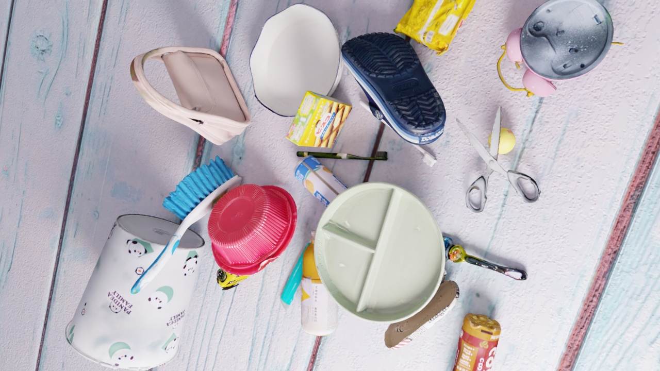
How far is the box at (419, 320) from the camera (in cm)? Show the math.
Edge pixels: (385, 346), (458, 285)
Real size across the line of sight ~ 15.6 cm
Size in the image = sqrt((458 - 385)**2 + (346 - 285)**2) = 95 px
Focal length ~ 470 px
Distance = focal length * real size / size in the image = 470 * 15.6 / 95 = 77.2 cm
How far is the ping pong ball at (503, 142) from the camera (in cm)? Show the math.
Edge pixels: (487, 140), (515, 140)
Real size across the line of sight ~ 4.4 cm
Size in the image = 515 - 487 = 28 px
Distance = focal length * real size / size in the image = 470 * 4.4 / 28 = 73.9 cm
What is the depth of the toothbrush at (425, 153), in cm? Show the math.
Edge pixels: (359, 101), (434, 164)
Real size across the line of sight ~ 17.1 cm
Size in the image = sqrt((434 - 359)**2 + (164 - 101)**2) = 98 px
Distance = focal length * real size / size in the image = 470 * 17.1 / 98 = 82.0 cm
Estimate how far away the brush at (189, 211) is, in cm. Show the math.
Edge pixels: (235, 175), (130, 292)
Real size across the line of sight ~ 30.1 cm
Size in the image = sqrt((235 - 130)**2 + (292 - 175)**2) = 157 px
Distance = focal length * real size / size in the image = 470 * 30.1 / 157 = 90.1 cm
